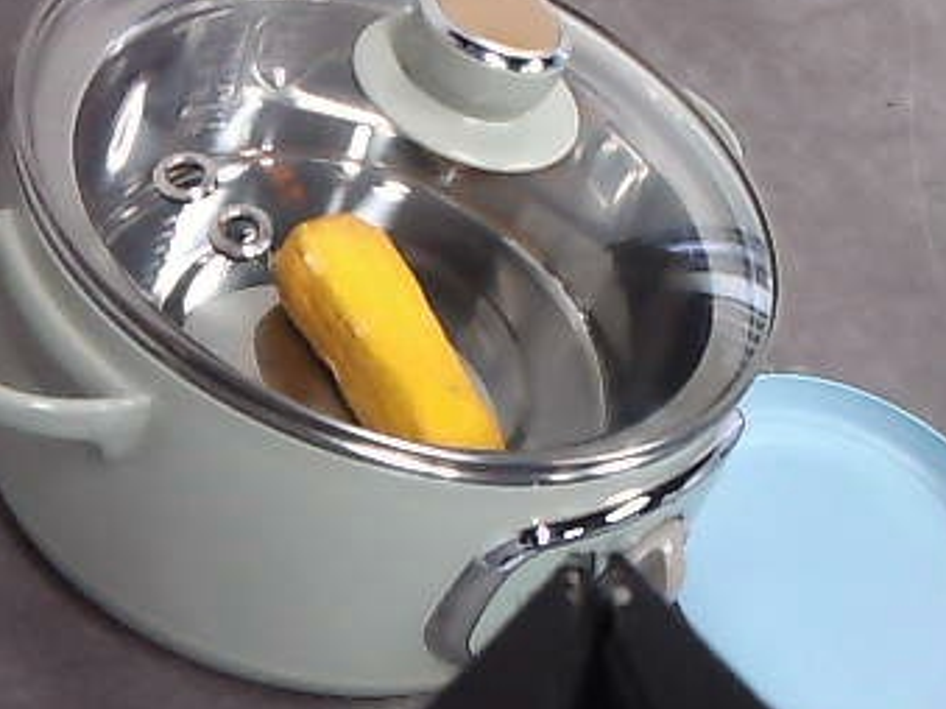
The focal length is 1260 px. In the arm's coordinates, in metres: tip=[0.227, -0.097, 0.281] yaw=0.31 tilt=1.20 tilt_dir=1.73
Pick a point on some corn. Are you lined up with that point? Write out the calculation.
Corn: at (386, 330)
Where the gripper would land if it went straight down: below the picture
Error right in the picture ~ -0.001 m
Error up in the picture ~ 0.219 m
Picture right, in the arm's axes = (cos(yaw), sin(yaw)) = (cos(0.31), sin(0.31)) = (0.952, 0.305)
Picture up, in the arm's axes = (-sin(yaw), cos(yaw)) = (-0.305, 0.952)
Move = error right * picture right + error up * picture up = -0.001 * (0.952, 0.305) + 0.219 * (-0.305, 0.952) = (-0.068, 0.208) m
New position = tip + move = (0.227, -0.097) + (-0.068, 0.208) = (0.159, 0.111) m
Length of the move = sqrt((-0.068)**2 + 0.208**2) = 0.219 m
Lined up (within 0.02 m)? 0.219 >= 0.02, so no
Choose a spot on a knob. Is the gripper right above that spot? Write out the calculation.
Knob: at (473, 34)
Where the gripper would land if it went straight down: below the picture
Error right in the picture ~ -0.006 m
Error up in the picture ~ 0.232 m
Picture right, in the arm's axes = (cos(yaw), sin(yaw)) = (cos(0.31), sin(0.31)) = (0.952, 0.305)
Picture up, in the arm's axes = (-sin(yaw), cos(yaw)) = (-0.305, 0.952)
Move = error right * picture right + error up * picture up = -0.006 * (0.952, 0.305) + 0.232 * (-0.305, 0.952) = (-0.076, 0.219) m
New position = tip + move = (0.227, -0.097) + (-0.076, 0.219) = (0.151, 0.122) m
Length of the move = sqrt((-0.076)**2 + 0.219**2) = 0.232 m
Lined up (within 0.02 m)? 0.232 >= 0.02, so no
